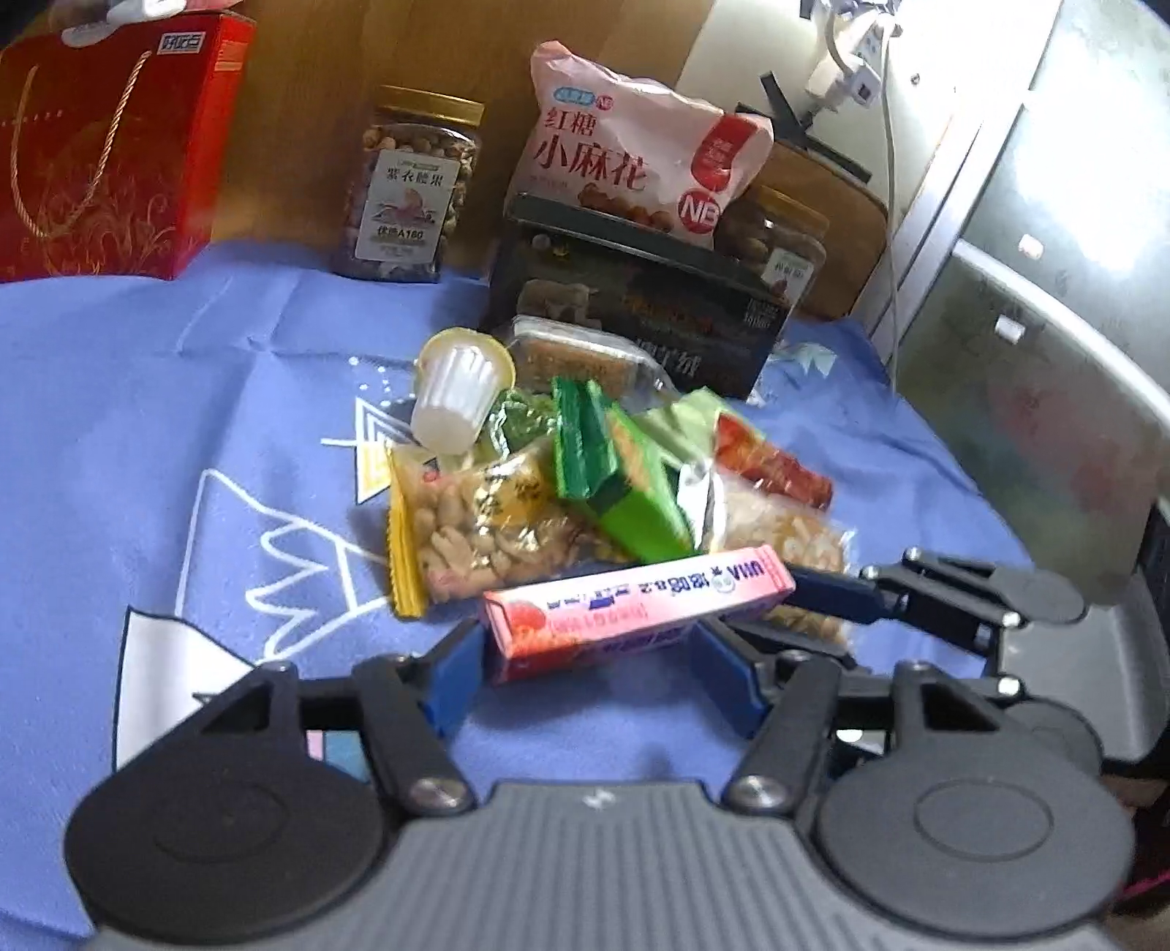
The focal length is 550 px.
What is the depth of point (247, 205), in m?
0.35
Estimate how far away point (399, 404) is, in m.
0.25
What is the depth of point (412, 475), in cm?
18.5
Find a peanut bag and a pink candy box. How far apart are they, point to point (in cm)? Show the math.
Peanut bag: at (482, 527), depth ≈ 18.0 cm
Pink candy box: at (636, 607), depth ≈ 17.4 cm
Difference across the image ≈ 5.7 cm
Depth difference = 18.0 − 17.4 = 0.6 cm
Straight-line distance = √(difference across the image² + depth difference²) = √(5.7² + 0.6²) = 5.7 cm
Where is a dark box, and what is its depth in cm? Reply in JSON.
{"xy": [644, 314], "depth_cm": 34.4}
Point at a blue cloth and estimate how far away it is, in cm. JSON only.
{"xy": [183, 409], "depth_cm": 18.6}
